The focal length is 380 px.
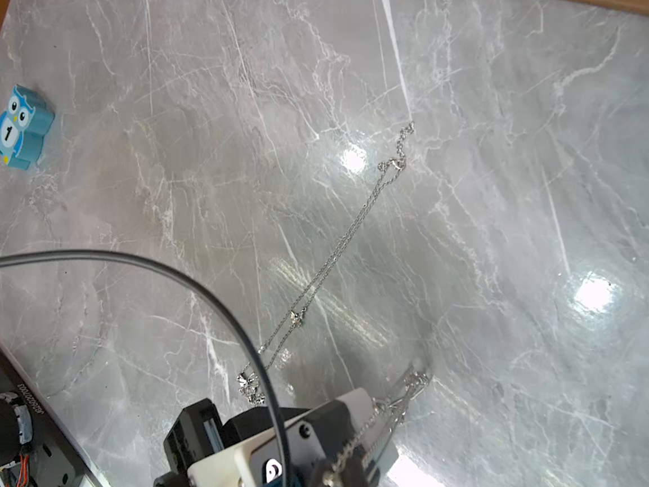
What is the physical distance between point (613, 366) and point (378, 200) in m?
0.161

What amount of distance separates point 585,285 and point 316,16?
0.246 metres

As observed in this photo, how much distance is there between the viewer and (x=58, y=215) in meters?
0.404

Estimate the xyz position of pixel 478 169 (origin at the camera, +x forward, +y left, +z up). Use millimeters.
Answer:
(232, -95, 42)

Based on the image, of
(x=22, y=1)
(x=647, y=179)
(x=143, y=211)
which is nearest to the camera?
(x=647, y=179)

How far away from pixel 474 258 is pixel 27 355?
1.520 ft

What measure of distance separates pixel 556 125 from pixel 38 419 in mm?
512

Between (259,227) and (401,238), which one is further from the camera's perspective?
(259,227)

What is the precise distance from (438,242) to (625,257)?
9.9cm

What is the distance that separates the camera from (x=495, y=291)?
22.3 cm

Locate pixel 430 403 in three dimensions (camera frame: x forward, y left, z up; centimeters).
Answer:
(23.5, -6.8, -9.5)

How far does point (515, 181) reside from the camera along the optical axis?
222mm

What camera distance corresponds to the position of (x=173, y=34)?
1.137 feet

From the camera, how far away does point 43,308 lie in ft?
1.337

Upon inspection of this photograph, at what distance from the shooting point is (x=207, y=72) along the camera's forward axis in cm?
32.8

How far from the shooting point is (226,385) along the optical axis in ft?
0.991

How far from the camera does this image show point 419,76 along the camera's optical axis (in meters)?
0.251

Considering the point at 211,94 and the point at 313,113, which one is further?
the point at 211,94

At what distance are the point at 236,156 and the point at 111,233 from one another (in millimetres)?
155

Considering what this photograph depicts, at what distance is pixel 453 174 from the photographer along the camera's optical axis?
0.779 feet

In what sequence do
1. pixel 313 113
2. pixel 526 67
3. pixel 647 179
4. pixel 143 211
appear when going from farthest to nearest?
pixel 143 211 > pixel 313 113 > pixel 526 67 > pixel 647 179

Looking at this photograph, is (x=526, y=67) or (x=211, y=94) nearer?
(x=526, y=67)

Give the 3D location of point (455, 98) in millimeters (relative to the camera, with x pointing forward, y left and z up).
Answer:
(240, -83, 85)
